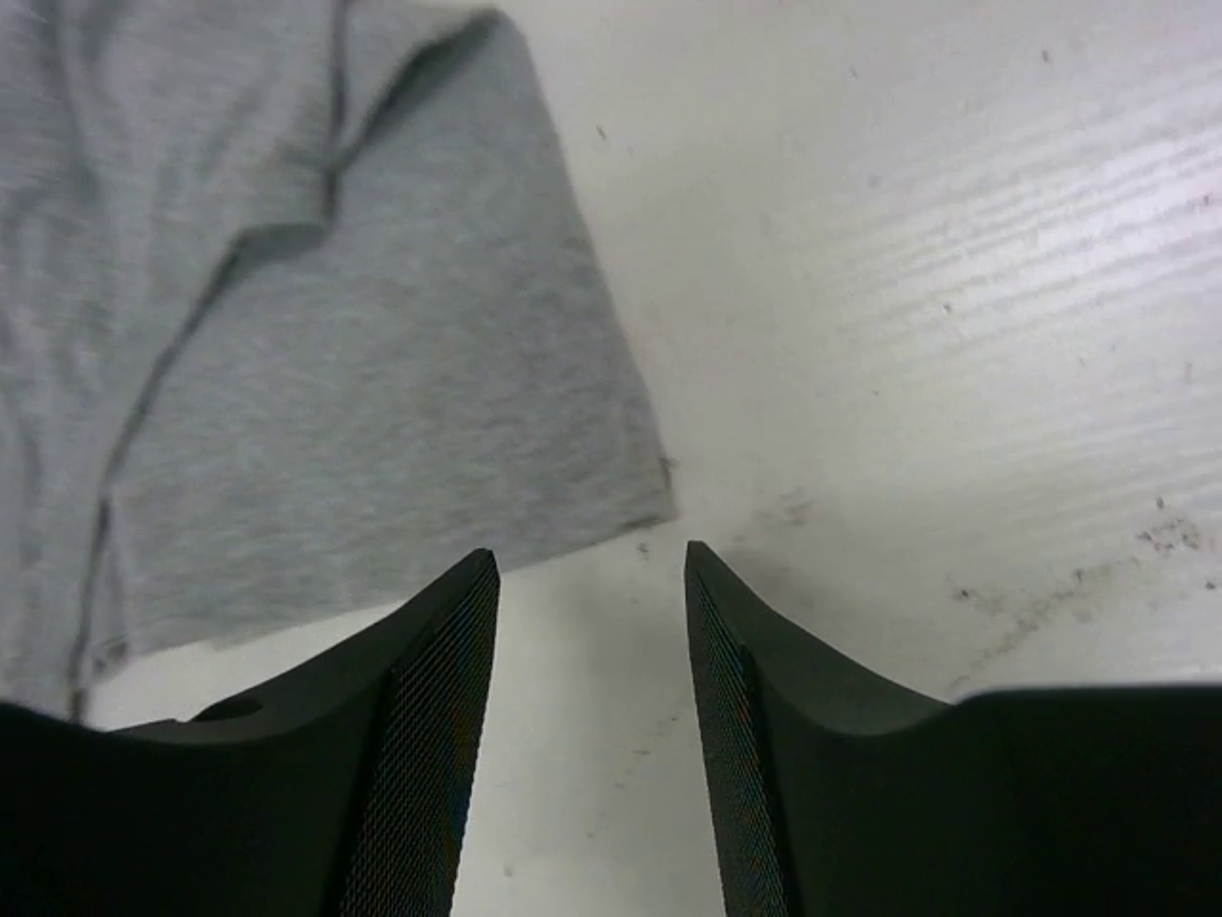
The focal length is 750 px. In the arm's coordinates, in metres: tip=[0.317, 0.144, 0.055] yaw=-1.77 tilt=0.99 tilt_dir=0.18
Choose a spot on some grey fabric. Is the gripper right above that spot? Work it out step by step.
Grey fabric: at (316, 362)
Spot straight below the gripper: (651, 550)
Offset right in the picture ~ -0.103 m
Offset up in the picture ~ 0.052 m
Picture right, in the arm's axes = (cos(yaw), sin(yaw)) = (cos(-1.77), sin(-1.77)) = (-0.198, -0.980)
Picture up, in the arm's axes = (-sin(yaw), cos(yaw)) = (0.980, -0.198)
Move = offset right * picture right + offset up * picture up = -0.103 * (-0.198, -0.980) + 0.052 * (0.980, -0.198) = (0.071, 0.091) m
Goal = tip + move = (0.317, 0.144) + (0.071, 0.091) = (0.388, 0.235) m
Length of the move = sqrt(0.071**2 + 0.091**2) = 0.115 m
Lined up (within 0.02 m)? 0.115 >= 0.02, so no
